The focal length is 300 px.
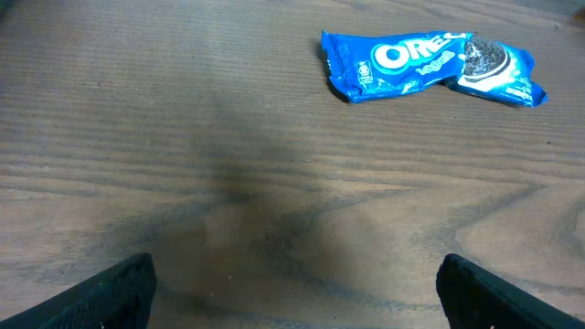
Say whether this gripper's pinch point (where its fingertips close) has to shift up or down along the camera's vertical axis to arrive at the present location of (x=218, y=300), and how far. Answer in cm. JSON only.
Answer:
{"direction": "down", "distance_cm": 3.8}

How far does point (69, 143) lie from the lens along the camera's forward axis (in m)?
0.177

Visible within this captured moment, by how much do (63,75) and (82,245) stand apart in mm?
117

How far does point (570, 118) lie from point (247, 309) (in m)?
0.317

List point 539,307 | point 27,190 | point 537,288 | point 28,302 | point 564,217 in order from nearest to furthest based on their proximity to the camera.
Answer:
point 539,307
point 28,302
point 27,190
point 537,288
point 564,217

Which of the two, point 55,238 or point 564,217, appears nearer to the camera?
point 55,238

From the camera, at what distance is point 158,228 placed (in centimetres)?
16.6

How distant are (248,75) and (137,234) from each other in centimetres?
13.1

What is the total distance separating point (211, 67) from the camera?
0.219m

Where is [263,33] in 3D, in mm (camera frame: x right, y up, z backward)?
(-25, 108, -242)

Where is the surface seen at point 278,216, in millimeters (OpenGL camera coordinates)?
(-10, -31, -181)

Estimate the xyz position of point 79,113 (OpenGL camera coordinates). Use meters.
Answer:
(-0.136, 0.033, -0.186)

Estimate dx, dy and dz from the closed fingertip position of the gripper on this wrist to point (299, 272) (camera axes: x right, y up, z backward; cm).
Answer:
(0.4, -2.8, -7.4)

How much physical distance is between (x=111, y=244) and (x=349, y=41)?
0.666ft

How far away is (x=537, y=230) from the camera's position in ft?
0.685

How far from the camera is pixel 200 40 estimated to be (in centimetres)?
22.7

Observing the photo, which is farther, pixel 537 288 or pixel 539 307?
pixel 537 288

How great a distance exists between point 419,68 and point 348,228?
13.3cm

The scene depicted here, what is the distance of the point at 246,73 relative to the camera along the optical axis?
222 mm

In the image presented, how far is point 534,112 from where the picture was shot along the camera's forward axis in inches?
10.19

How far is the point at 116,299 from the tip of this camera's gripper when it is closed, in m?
0.050

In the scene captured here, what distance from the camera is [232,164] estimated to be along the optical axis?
0.622 ft

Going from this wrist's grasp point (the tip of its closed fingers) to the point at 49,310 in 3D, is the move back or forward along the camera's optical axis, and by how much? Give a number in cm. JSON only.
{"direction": "back", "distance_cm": 3.4}

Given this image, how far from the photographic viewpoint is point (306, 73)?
232mm

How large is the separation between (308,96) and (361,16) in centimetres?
11.0

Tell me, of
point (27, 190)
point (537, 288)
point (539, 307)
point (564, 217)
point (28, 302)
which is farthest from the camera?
point (564, 217)

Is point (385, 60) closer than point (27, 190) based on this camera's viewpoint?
No
